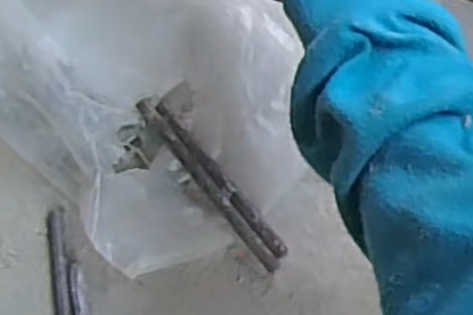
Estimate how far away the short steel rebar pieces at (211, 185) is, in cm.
45.0
